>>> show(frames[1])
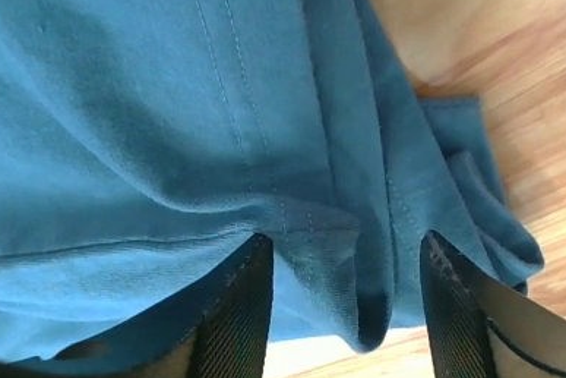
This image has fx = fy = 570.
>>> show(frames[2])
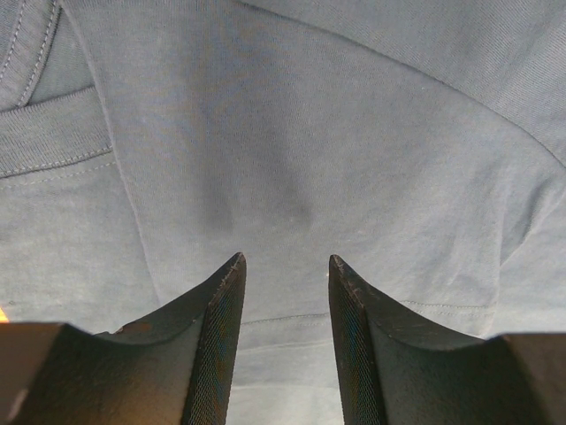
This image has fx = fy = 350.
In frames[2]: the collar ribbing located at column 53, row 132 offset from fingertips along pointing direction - 2.8 centimeters.
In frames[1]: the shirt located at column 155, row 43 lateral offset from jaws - Left: 4.6 centimeters.
